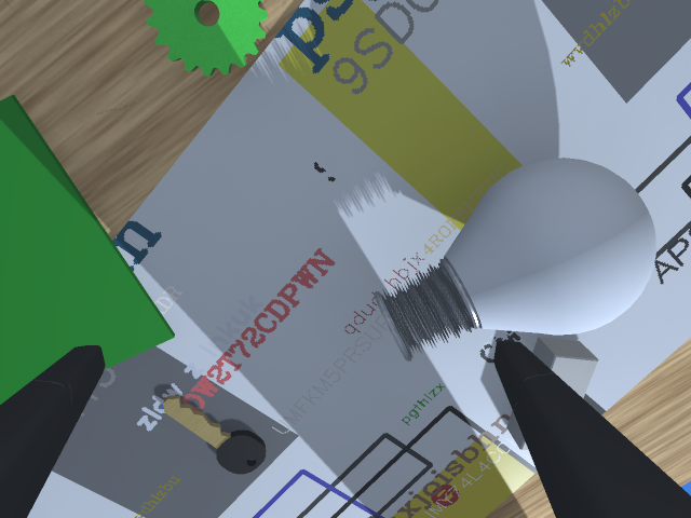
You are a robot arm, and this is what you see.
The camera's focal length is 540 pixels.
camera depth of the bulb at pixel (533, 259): 14.9 cm
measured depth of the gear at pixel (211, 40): 15.5 cm
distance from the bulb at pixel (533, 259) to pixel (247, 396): 12.2 cm
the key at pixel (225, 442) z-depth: 21.4 cm
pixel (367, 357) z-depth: 21.2 cm
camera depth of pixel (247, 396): 21.1 cm
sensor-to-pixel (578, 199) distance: 14.8 cm
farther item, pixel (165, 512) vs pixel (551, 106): pixel (165, 512)
